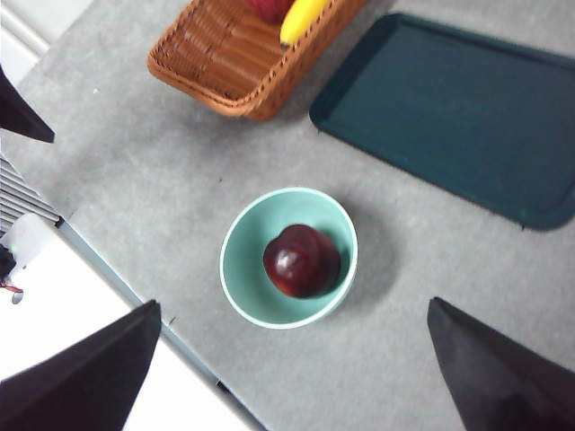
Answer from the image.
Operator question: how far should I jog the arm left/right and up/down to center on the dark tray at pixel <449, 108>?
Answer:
right 14.7 cm, then up 2.6 cm
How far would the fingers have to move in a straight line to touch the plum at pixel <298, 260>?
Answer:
19.6 cm
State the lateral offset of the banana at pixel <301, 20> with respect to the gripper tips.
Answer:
right 0.7 cm
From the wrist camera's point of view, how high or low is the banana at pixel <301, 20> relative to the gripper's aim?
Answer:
up 10.9 cm
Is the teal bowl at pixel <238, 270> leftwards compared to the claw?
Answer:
yes
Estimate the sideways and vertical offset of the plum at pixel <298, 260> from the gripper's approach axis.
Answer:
right 0.3 cm, then down 7.8 cm
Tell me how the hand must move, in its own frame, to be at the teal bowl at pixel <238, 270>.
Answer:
left 5.2 cm, then down 10.9 cm, then forward 22.1 cm
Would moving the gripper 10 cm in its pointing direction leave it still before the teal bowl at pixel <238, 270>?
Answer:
yes
